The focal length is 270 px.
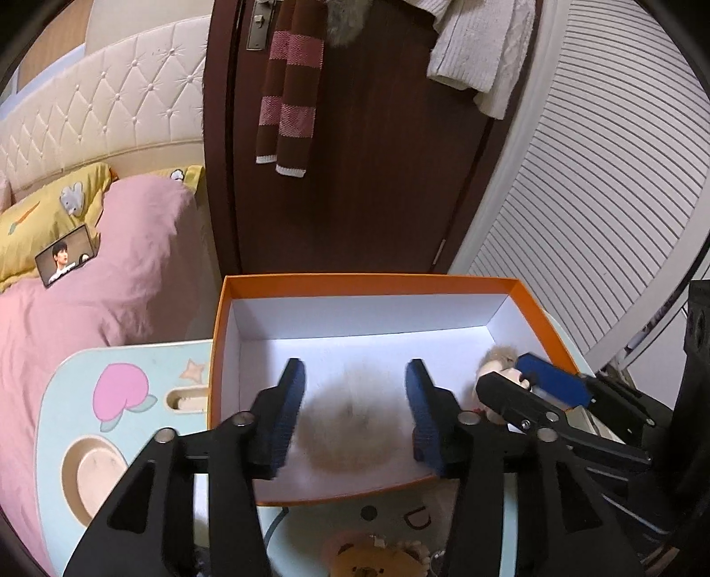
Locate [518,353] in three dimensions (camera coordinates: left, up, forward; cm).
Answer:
(-15.2, -5.2, 21.4)

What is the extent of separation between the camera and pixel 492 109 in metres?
0.47

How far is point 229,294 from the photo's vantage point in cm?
15.6

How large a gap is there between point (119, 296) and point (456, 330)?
18.43 inches

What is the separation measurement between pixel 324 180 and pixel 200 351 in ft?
1.97

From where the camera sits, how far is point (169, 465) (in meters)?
0.05

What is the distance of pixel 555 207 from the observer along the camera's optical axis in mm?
514

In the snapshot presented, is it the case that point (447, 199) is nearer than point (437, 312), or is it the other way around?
point (437, 312)

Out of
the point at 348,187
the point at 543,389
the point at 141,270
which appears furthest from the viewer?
the point at 348,187

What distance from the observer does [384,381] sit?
19.6 centimetres

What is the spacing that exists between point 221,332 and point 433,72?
646mm

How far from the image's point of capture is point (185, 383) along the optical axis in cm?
16.4

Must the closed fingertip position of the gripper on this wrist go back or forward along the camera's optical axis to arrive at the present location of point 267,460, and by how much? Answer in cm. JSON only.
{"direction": "back", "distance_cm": 7.0}

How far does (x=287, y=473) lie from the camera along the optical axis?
137 mm

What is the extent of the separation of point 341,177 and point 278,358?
1.964ft

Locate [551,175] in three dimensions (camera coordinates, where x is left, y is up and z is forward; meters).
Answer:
(-0.511, 0.312, 0.509)

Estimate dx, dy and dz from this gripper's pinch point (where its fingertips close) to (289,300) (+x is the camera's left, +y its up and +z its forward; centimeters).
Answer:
(4.1, 3.3, 4.5)

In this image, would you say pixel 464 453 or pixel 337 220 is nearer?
pixel 464 453

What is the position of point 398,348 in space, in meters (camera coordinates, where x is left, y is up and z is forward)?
(-0.038, -0.043, 0.220)

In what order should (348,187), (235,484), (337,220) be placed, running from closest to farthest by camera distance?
(235,484) → (348,187) → (337,220)

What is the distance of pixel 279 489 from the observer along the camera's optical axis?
128 mm

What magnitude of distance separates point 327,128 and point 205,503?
0.70 m

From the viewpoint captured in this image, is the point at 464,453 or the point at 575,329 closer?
the point at 464,453

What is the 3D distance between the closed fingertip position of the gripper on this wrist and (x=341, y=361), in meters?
0.07

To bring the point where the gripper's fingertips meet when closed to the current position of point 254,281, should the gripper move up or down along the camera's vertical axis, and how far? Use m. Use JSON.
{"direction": "up", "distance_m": 0.044}

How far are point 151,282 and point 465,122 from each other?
0.81m

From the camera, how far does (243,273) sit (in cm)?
85.8
